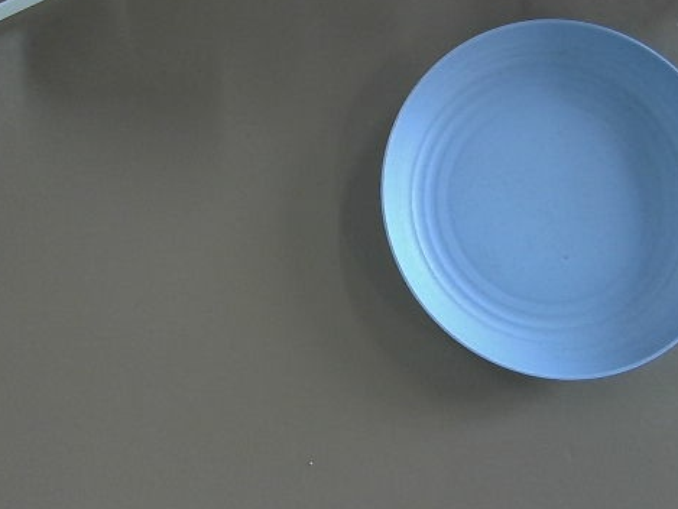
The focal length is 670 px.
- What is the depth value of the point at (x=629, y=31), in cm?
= 44.6
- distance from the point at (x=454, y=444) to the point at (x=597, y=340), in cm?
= 11.0
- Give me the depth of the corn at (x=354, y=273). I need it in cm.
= Not found
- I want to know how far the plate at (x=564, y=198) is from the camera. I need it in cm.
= 43.0
